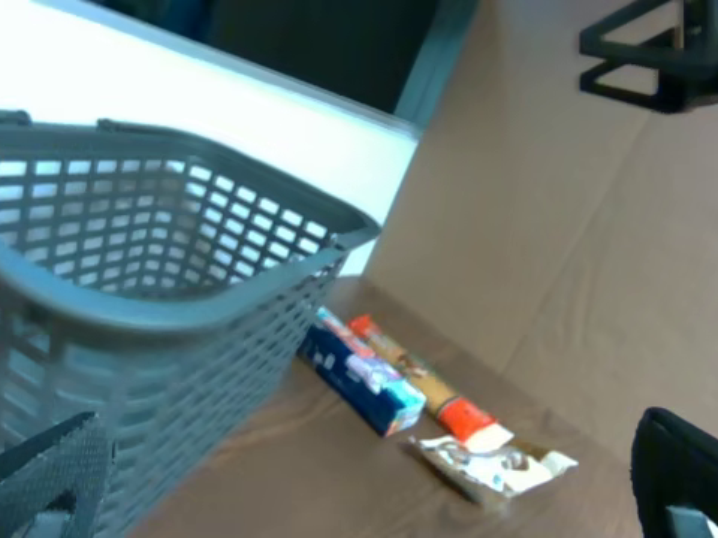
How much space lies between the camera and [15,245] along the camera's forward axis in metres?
0.455

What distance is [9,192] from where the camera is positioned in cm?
43.8

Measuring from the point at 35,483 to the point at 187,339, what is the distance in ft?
0.659

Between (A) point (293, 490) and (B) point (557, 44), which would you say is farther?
(B) point (557, 44)

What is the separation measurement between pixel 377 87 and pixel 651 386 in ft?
2.614

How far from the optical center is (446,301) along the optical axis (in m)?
1.095

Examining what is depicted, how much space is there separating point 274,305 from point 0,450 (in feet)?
0.636

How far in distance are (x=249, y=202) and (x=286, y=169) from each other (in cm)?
26.8

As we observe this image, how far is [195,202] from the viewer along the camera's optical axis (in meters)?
0.642

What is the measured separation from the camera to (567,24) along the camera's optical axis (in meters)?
0.928

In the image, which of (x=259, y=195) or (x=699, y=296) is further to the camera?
(x=699, y=296)

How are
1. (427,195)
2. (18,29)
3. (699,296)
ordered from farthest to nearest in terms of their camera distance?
(427,195), (699,296), (18,29)

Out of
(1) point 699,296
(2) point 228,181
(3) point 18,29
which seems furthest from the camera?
(1) point 699,296

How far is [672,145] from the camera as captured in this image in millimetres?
836

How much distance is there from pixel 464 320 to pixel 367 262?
0.289 meters

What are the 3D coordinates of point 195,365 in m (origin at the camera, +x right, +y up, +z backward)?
(-0.103, -0.060, -0.300)

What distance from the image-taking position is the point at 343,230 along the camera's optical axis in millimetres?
588

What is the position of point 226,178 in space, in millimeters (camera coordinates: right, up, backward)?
(-173, 118, -628)

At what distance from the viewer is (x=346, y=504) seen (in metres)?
0.538

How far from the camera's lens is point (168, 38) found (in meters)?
0.619

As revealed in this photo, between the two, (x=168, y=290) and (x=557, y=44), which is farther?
(x=557, y=44)

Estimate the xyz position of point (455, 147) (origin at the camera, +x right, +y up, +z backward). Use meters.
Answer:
(0.211, 0.267, -1.072)

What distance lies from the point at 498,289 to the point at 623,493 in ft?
1.376
